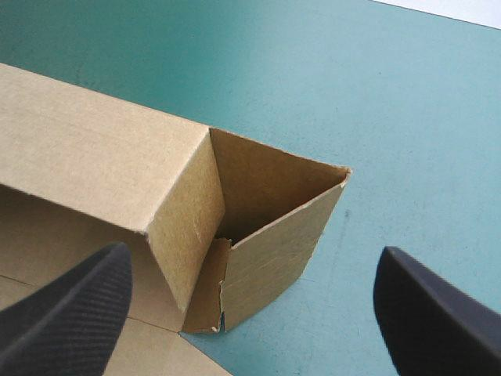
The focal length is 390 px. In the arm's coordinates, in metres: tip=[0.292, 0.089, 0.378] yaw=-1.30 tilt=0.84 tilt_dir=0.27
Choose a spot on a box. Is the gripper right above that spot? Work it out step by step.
Box: at (220, 213)
Spot straight below the gripper: (246, 341)
Error right in the picture ≈ -0.027 m
Error up in the picture ≈ 0.103 m
Picture right, in the arm's axes = (cos(yaw), sin(yaw)) = (cos(-1.30), sin(-1.30)) = (0.267, -0.964)
Picture up, in the arm's axes = (-sin(yaw), cos(yaw)) = (0.964, 0.267)
Move = error right × picture right + error up × picture up = -0.027 × (0.267, -0.964) + 0.103 × (0.964, 0.267) = (0.092, 0.054) m
New position = tip + move = (0.292, 0.089) + (0.092, 0.054) = (0.384, 0.143) m
Length of the move = √(0.092² + 0.054²) = 0.107 m
Lined up (within 0.02 m)? 0.107 ≥ 0.02, so no
